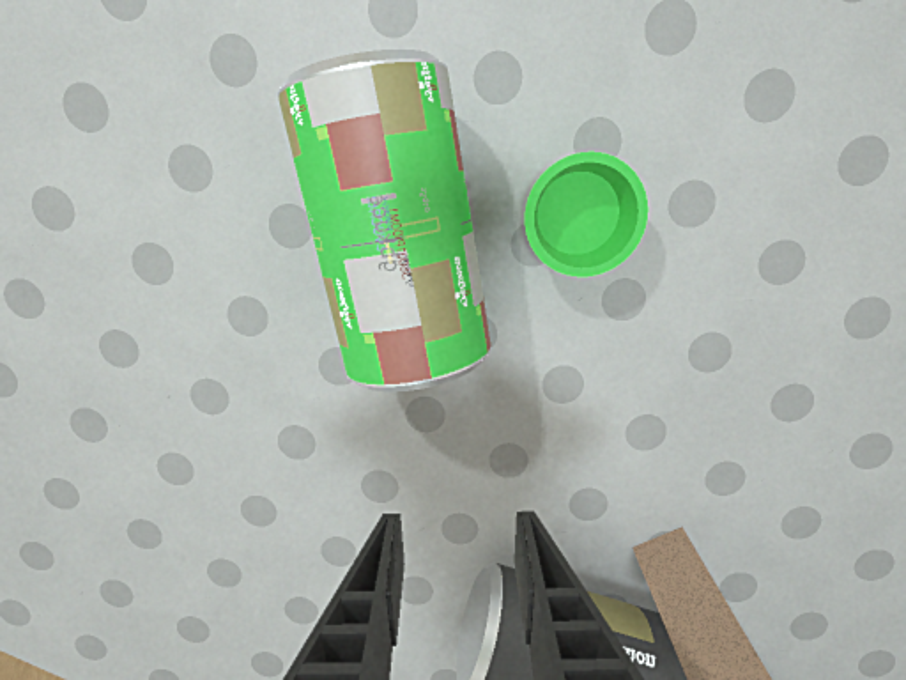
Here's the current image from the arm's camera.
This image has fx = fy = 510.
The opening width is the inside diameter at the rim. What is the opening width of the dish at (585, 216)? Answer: 4 centimeters
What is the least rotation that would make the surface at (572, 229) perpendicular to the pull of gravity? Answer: 0 deg
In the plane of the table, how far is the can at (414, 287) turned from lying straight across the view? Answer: 80 deg
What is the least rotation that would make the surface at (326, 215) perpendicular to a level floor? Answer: 54 deg
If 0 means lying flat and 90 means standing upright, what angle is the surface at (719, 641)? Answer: 90 deg
